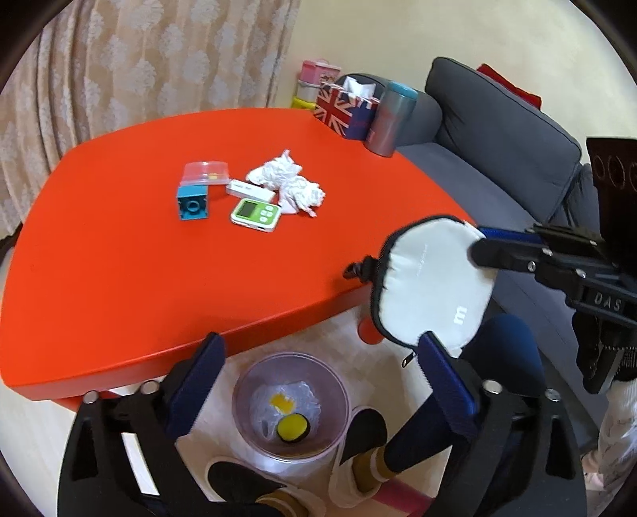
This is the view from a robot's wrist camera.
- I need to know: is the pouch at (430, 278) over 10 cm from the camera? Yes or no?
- Yes
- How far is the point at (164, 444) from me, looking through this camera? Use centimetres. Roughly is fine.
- 4 cm
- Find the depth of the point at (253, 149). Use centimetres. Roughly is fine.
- 35 cm
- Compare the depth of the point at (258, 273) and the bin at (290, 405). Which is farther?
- The bin at (290, 405)
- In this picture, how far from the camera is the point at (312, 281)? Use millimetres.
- 217 mm
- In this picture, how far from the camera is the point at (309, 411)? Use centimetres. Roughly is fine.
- 49 cm
